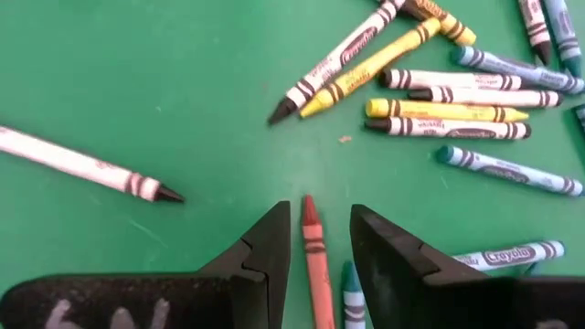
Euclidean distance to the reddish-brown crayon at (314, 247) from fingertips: 2 centimetres.
